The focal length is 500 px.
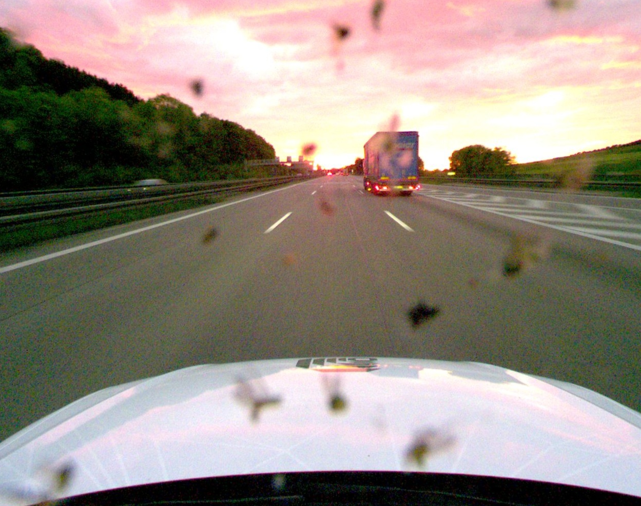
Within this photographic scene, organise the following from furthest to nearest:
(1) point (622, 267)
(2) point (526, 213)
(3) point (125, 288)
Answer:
(2) point (526, 213)
(1) point (622, 267)
(3) point (125, 288)

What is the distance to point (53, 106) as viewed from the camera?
6911 cm

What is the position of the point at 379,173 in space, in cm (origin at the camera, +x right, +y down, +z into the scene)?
(349, -468, 2893)

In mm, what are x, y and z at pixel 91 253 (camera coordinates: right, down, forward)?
(-4535, -31, 10112)

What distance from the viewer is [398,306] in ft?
18.7

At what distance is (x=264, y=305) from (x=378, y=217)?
438 inches

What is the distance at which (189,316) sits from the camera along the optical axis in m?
5.54

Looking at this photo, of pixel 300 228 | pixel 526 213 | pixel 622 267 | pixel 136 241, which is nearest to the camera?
pixel 622 267

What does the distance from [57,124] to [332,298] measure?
229 ft

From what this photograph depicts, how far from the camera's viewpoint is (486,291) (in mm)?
6267

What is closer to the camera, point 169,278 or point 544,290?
point 544,290

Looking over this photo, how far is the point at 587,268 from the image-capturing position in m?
7.44

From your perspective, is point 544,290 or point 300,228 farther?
point 300,228

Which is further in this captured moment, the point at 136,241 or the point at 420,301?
the point at 136,241

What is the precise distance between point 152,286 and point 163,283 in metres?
0.31

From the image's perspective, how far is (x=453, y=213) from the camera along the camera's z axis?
17599 millimetres

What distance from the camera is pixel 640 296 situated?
5871mm

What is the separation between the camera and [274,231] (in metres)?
13.0

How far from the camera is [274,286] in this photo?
6.88m

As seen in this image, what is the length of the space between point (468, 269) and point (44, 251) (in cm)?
838

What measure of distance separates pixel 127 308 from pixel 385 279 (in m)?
3.35

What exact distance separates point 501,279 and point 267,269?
11.4 ft

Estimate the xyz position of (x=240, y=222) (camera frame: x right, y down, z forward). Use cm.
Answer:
(-248, -98, 1557)
